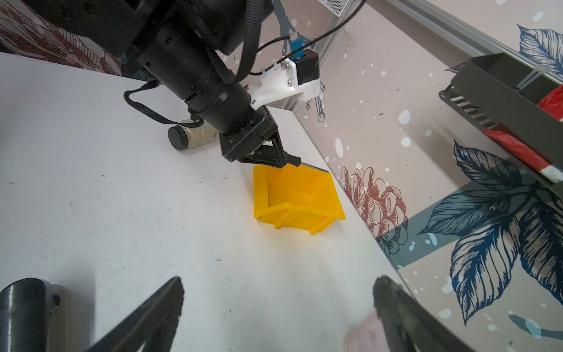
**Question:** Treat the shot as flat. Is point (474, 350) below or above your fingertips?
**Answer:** Below.

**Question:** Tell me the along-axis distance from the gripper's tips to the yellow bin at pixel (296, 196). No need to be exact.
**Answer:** Approx. 14 inches.

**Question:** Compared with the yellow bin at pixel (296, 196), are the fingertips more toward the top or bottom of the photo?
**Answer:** Bottom.

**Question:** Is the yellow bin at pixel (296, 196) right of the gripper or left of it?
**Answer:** Right.

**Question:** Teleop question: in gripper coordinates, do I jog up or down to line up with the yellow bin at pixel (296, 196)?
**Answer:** Down.

